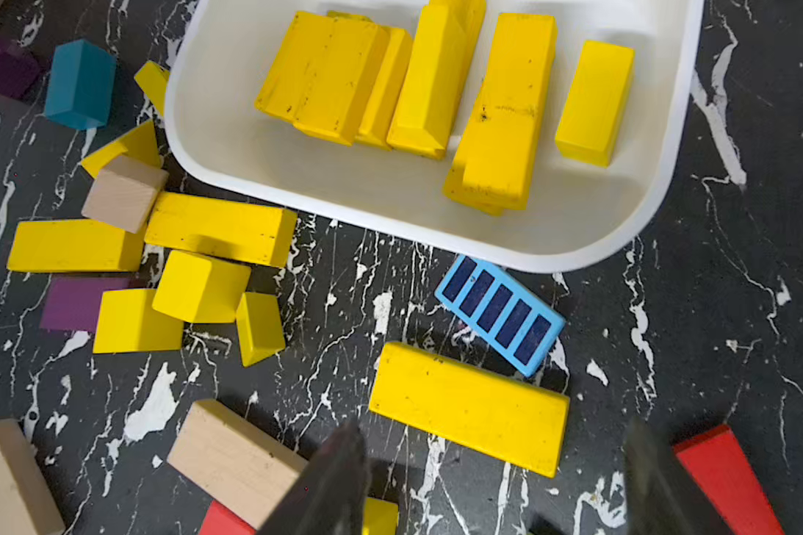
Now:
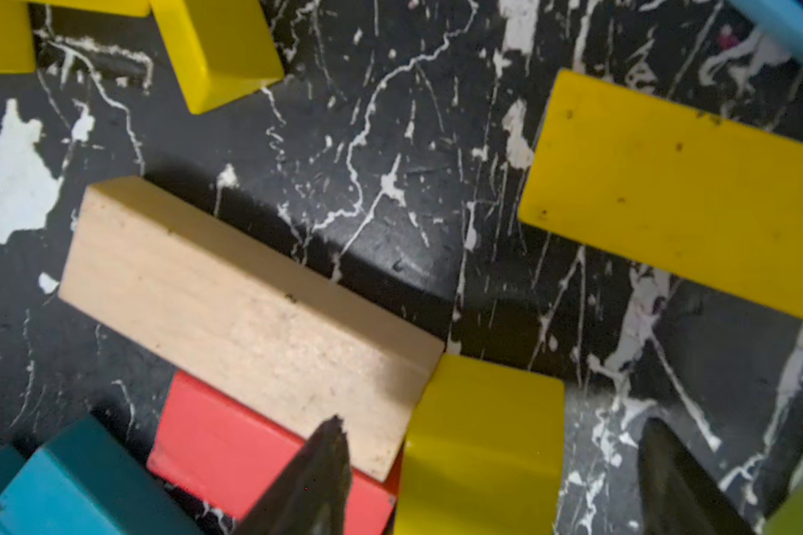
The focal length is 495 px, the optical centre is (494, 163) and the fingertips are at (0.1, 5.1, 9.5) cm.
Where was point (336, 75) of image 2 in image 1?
[307, 346]
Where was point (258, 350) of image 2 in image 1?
[252, 485]
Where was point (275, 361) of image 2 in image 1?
[259, 492]
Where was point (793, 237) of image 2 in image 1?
[471, 411]
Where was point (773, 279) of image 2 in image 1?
[468, 432]
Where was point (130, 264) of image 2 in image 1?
[203, 440]
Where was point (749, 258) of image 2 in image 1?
[457, 422]
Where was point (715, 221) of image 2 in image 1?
[442, 405]
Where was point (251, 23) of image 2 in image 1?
[275, 324]
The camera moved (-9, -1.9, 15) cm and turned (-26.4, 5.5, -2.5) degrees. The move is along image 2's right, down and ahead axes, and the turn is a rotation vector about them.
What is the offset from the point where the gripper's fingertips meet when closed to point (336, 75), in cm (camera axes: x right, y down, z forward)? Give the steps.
In image 1: (307, 346)
Lens distortion: small
Without the rotation = (307, 346) rotated by (26.4, -5.5, 2.5) degrees = (259, 103)
Shift in x = 259 - 336 = -77 px
Pixels from centre = 259 - 494 = -235 px
Depth = (focal length · move right - pixels from centre · move ahead) / shift = (495 · (-9) - (-235) · 15) / (-77) = (-4455 - (-3525)) / (-77) = -930 / (-77) = 12.1 cm
Right of the camera ≈ -3.9 cm
Down from the camera ≈ -2.0 cm
From the fingertips = (right, down, depth) - fingertips = (-3.9, -2.0, 12.1) - (0.1, 5.1, 9.5) = (-4.0, -7.1, 2.6) cm
Between the fingers? no
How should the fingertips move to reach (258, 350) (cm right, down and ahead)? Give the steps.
In image 1: (252, 485)
Lens distortion: small, but non-square pixels can throw off triangulation
Depth ≈ 11.2 cm
Right of the camera ≈ -5.3 cm
Down from the camera ≈ 4.0 cm
From the fingertips = (right, down, depth) - fingertips = (-5.3, 4.0, 11.2) - (0.1, 5.1, 9.5) = (-5.4, -1.1, 1.7) cm
Between the fingers? no
